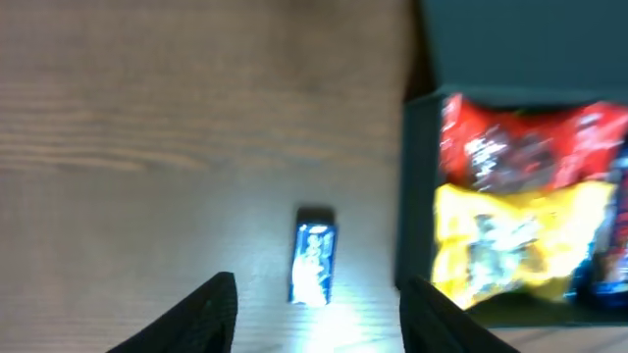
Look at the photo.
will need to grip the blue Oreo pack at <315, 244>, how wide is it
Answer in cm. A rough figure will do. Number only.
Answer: 4
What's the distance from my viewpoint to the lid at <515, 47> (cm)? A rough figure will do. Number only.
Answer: 24
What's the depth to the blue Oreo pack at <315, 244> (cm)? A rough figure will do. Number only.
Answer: 29
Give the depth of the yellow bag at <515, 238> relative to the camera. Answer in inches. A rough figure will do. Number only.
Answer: 10
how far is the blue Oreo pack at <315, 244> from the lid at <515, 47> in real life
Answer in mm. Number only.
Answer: 224
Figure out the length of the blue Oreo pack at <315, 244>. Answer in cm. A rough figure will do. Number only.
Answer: 8
